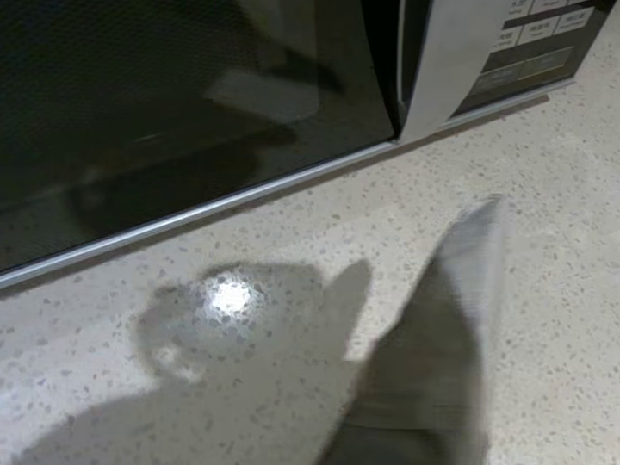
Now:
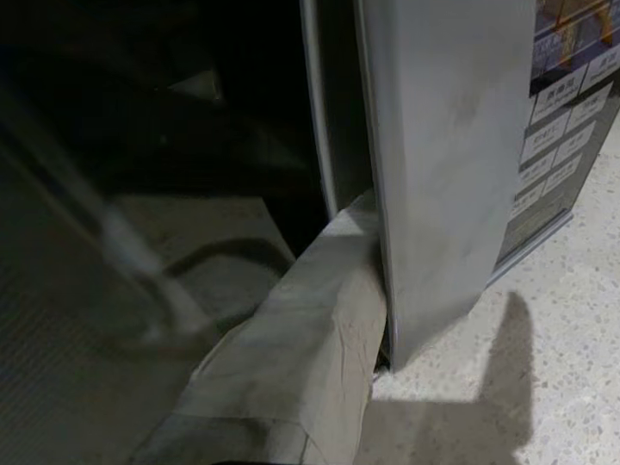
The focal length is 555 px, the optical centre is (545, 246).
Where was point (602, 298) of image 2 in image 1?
[583, 164]
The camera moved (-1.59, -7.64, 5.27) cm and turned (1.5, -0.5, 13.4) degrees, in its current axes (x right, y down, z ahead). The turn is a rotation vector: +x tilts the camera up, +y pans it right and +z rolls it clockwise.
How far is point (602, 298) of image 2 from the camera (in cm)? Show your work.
In image 1: (583, 164)
Lens distortion: small
Corrected for the turn = (583, 164) rotated by (-1.5, 0.5, -13.4) degrees = (569, 172)
Shift in y = 172 - 298 = -126 px
Pixels from centre = 172 - 246 = -74 px
Depth = (focal length * move down - pixels from centre * move ahead) / shift = (555 * (-7.64) - (-74) * 5.27) / (-126) = (-4240.2 - (-389.98)) / (-126) = -3850.22 / (-126) = 30.6 cm
